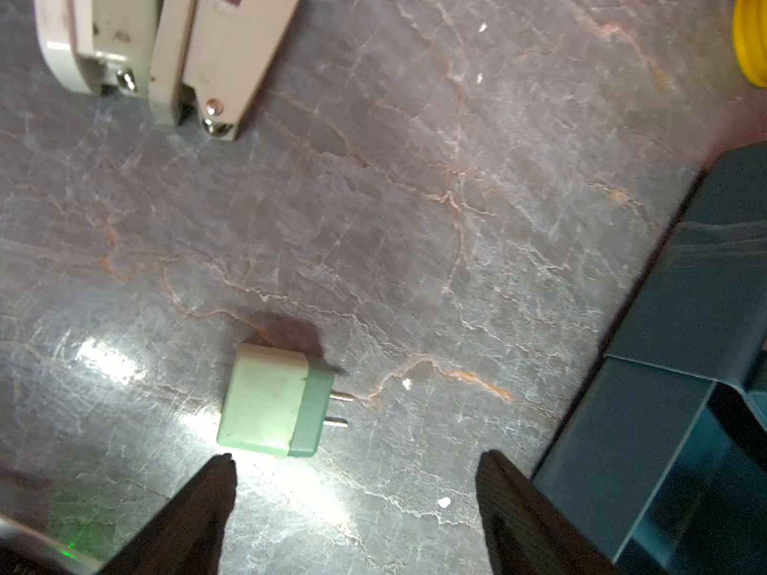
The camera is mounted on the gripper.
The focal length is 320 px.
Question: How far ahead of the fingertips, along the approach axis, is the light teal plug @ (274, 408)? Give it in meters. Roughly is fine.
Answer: roughly 0.04 meters

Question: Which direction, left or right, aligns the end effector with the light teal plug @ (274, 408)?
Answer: left

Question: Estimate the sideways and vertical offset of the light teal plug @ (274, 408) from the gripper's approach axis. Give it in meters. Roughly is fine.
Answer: left by 0.04 meters and down by 0.02 meters

